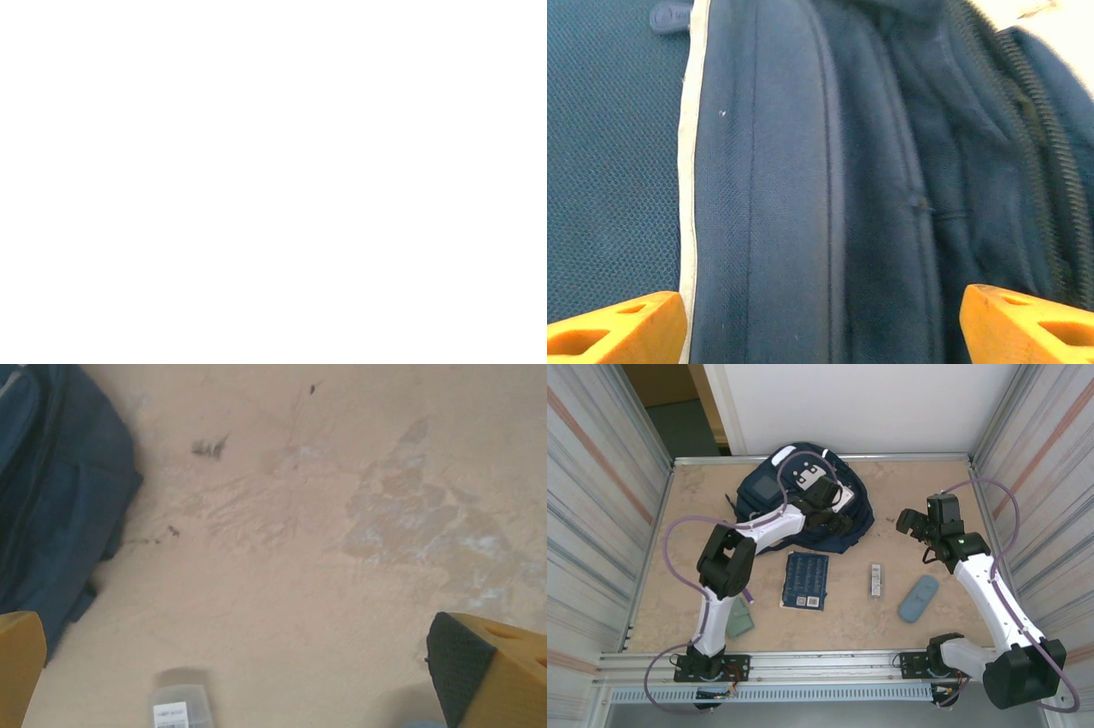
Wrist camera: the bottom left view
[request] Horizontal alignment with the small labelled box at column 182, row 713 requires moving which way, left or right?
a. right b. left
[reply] b
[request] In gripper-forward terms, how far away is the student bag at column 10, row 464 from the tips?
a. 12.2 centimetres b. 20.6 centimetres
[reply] b
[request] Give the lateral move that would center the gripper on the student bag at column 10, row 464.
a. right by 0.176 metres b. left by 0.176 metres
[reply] b
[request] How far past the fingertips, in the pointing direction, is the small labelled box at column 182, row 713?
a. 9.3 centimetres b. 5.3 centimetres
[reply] a
